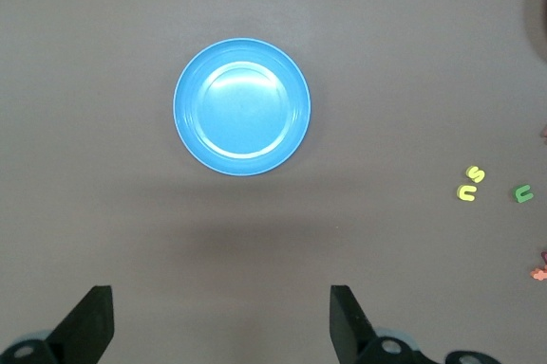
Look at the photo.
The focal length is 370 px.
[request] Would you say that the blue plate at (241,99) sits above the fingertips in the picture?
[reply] Yes
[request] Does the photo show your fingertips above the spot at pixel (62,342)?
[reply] Yes
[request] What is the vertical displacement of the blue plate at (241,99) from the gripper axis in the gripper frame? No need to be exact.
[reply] Up 11 cm
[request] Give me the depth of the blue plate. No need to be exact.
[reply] Around 54 cm
